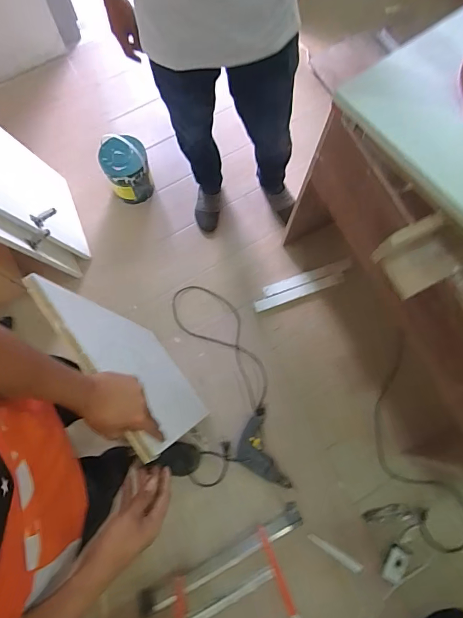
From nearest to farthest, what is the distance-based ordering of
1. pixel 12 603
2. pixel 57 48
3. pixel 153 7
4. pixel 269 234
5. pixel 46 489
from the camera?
pixel 12 603 < pixel 46 489 < pixel 153 7 < pixel 269 234 < pixel 57 48

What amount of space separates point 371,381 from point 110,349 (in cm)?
93.5

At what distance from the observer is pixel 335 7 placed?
6.796ft

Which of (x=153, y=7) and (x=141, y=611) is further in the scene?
(x=141, y=611)

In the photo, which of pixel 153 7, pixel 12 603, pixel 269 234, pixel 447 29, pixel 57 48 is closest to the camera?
pixel 12 603

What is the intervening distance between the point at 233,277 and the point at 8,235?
2.574ft

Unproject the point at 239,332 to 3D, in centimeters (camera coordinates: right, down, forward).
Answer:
(3.1, 9.2, 149.8)

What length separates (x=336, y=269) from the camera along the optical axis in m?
1.532

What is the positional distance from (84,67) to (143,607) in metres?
2.148

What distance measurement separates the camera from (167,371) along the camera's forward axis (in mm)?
1288

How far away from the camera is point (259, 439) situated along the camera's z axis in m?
1.375

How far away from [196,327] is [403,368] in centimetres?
77.6

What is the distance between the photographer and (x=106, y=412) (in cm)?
57.2

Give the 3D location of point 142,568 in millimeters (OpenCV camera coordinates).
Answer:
(-295, 854, 1282)

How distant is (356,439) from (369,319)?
17.33 inches

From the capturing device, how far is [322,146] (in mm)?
989

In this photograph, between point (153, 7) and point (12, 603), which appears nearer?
point (12, 603)

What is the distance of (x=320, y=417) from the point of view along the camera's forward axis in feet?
4.695

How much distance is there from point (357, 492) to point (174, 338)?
857 millimetres

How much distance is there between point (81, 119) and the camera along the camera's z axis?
1.752m

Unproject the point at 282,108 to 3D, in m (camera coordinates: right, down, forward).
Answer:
(0.141, -0.557, 1.083)

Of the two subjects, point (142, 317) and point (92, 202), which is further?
point (92, 202)

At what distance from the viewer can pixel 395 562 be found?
4.218 ft
